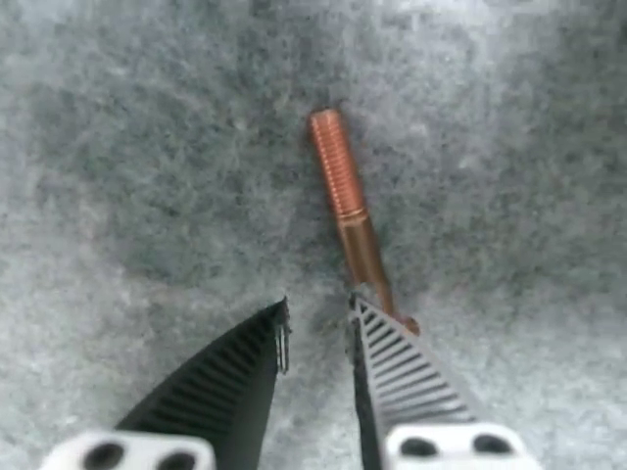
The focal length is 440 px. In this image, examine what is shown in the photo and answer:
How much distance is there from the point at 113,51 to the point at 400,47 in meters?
0.08

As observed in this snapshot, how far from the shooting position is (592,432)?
16.3 cm

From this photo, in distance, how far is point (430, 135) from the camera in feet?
0.41

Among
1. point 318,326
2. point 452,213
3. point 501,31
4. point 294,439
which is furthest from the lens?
point 294,439

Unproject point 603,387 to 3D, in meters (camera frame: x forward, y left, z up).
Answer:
(0.154, -0.101, -0.053)

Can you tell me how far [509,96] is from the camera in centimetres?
11.7

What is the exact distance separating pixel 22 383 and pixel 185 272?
0.09 m

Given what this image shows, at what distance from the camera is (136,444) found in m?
0.07

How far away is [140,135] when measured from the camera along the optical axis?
5.10 inches

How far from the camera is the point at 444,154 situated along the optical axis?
4.93 inches

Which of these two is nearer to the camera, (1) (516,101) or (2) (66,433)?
(1) (516,101)

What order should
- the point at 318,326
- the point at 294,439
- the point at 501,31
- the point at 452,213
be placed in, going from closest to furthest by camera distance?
1. the point at 501,31
2. the point at 452,213
3. the point at 318,326
4. the point at 294,439

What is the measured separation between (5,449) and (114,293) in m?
0.11

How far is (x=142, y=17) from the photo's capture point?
116mm

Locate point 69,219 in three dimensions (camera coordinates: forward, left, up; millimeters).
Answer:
(143, 79, 5)

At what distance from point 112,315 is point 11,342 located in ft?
0.15

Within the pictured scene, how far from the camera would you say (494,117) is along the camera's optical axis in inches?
4.72

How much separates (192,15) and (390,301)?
0.325 ft

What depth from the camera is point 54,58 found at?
0.12 meters

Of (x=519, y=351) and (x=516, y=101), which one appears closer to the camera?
(x=516, y=101)

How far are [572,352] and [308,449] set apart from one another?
0.10 metres

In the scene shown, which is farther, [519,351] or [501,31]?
[519,351]

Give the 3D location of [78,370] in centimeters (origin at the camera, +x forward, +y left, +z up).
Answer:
(17.1, 9.1, -5.2)
